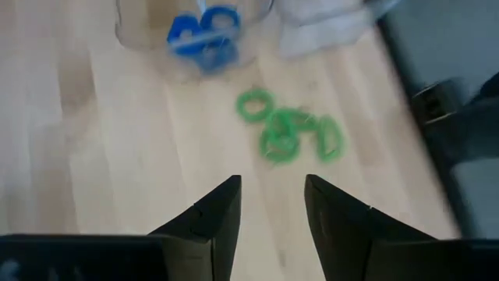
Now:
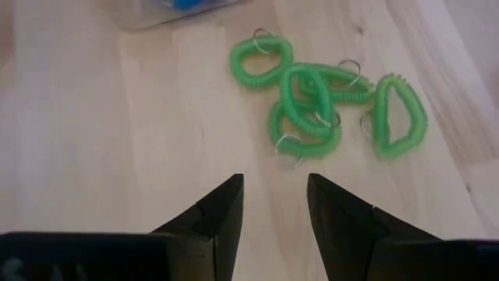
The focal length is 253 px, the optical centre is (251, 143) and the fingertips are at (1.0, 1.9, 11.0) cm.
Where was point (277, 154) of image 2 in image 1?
[265, 160]
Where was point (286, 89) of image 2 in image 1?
[270, 123]
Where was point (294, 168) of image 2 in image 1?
[275, 168]
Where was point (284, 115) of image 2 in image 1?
[268, 138]
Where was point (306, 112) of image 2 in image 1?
[281, 137]
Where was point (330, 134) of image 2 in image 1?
[295, 149]
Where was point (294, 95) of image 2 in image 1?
[274, 127]
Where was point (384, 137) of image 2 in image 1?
[323, 150]
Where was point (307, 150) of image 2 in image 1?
[282, 158]
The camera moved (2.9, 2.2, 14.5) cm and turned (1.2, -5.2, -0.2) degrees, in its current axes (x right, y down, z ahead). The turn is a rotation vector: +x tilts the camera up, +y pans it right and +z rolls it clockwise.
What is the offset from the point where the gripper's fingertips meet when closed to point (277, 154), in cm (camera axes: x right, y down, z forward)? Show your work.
In image 1: (265, 160)
Lens distortion: small
With the camera's turn undone = (265, 160) rotated by (-1.2, 5.2, 0.2) degrees = (288, 166)
Parallax in y = 166 - 154 = 12 px
Pixels from centre = 166 - 143 = 23 px
Depth = (focal length · move down - pixels from centre · move ahead) / parallax = (253 · 2.2 - 23 · 14.5) / 12 = (556.6 - 333.5) / 12 = 223.1 / 12 = 18.6 cm
Right of the camera = (x - centre x) · depth / focal length = (277 - 251) · 18.6 / 253 = 1.9 cm
Down from the camera = (y - centre y) · depth / focal length = (154 - 143) · 18.6 / 253 = 0.8 cm
From the fingertips = (right, down, depth) - fingertips = (1.9, 0.8, 18.6) - (1.0, 1.9, 11.0) = (0.9, -1.1, 7.6) cm
Would closing now pinch that exact spot? no
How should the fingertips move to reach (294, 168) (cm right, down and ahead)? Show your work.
In image 1: (275, 168)
Lens distortion: small
With the camera's turn undone = (275, 168) rotated by (-1.2, 5.2, 0.2) degrees = (298, 174)
Parallax in y = 174 - 168 = 6 px, too small to triangulate
Depth by eye ≈ 18.9 cm
Right of the camera = (x - centre x) · depth / focal length = (294 - 251) · 18.9 / 253 = 3.2 cm
Down from the camera = (y - centre y) · depth / focal length = (168 - 143) · 18.9 / 253 = 1.9 cm
From the fingertips = (right, down, depth) - fingertips = (3.2, 1.9, 18.9) - (1.0, 1.9, 11.0) = (2.2, 0.0, 7.9) cm
Would closing now pinch that exact spot? no
